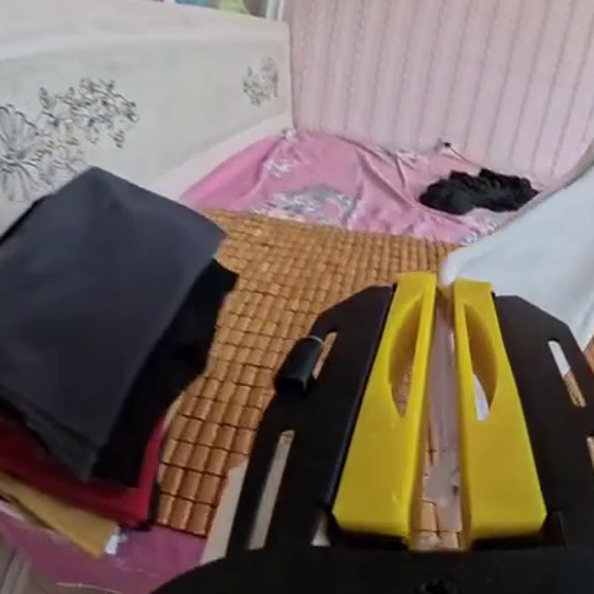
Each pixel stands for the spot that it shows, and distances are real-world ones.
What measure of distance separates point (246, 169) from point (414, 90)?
3.730 feet

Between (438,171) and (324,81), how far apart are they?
3.014ft

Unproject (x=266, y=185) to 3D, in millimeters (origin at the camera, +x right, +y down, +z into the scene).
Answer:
(-130, -420, 1570)

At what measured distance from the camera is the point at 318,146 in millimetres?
2077

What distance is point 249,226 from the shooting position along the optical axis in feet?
4.107

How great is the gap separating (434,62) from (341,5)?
630 mm

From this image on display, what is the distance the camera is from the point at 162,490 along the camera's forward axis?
21.85 inches

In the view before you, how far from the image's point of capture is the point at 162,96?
3.857 feet

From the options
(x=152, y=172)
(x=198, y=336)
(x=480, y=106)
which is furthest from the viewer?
(x=480, y=106)

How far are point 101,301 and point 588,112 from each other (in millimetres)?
2589

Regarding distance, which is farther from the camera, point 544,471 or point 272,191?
point 272,191

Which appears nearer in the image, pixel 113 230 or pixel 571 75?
pixel 113 230

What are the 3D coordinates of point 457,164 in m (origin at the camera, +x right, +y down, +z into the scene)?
(0.834, -0.728, 1.999)

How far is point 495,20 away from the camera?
174.1cm

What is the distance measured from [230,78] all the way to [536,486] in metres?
1.802

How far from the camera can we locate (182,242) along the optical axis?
581 mm

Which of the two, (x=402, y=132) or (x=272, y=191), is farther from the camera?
(x=402, y=132)

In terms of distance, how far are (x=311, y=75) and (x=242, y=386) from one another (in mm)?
2066

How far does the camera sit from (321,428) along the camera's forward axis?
0.257 ft

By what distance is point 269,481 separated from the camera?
7.3 centimetres

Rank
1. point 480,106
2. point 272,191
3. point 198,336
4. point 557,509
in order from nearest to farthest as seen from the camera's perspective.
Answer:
1. point 557,509
2. point 198,336
3. point 272,191
4. point 480,106

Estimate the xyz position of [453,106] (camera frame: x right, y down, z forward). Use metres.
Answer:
(0.837, -1.115, 2.063)

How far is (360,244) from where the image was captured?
118.5 cm
